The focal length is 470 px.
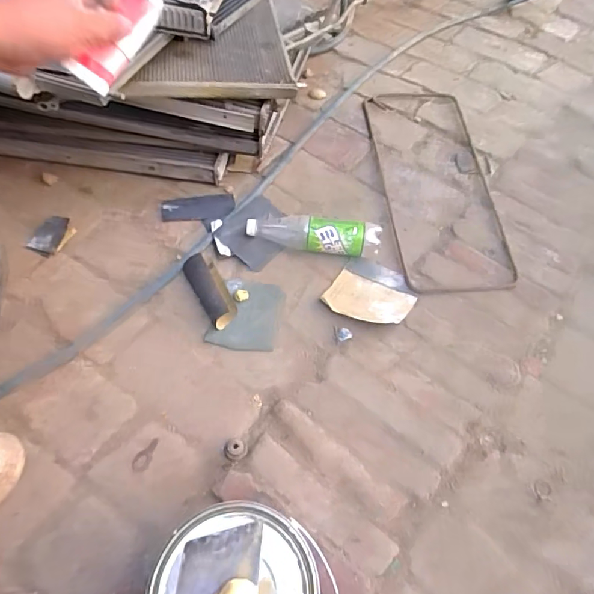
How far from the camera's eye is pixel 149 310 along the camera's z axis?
773mm

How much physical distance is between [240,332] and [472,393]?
370 millimetres

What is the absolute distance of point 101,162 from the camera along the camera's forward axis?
942 mm

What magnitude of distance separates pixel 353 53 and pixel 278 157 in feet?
1.45

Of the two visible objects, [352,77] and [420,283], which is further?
[352,77]

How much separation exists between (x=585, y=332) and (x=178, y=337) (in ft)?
2.20

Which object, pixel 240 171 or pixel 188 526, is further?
pixel 240 171

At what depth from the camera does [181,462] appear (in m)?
0.65

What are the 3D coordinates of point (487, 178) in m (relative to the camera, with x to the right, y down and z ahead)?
(0.389, -0.243, 0.962)

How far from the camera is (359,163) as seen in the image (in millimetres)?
987

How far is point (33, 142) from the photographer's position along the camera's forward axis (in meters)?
0.94

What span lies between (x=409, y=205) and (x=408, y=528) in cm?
58.9

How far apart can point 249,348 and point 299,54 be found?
0.66 meters

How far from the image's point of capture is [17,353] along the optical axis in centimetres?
72.4

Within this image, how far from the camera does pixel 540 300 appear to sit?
2.655 ft

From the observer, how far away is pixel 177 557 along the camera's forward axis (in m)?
0.45

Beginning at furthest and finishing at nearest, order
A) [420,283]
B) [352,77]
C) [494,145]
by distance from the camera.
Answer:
[352,77]
[494,145]
[420,283]

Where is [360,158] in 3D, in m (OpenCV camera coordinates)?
(0.134, -0.294, 0.997)

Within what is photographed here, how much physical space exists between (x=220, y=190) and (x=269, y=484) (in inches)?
22.32

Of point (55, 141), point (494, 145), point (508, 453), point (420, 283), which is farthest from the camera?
point (494, 145)

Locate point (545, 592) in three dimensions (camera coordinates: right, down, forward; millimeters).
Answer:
(305, 362, 577)

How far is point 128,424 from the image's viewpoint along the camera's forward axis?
667mm

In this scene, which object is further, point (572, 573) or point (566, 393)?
point (566, 393)
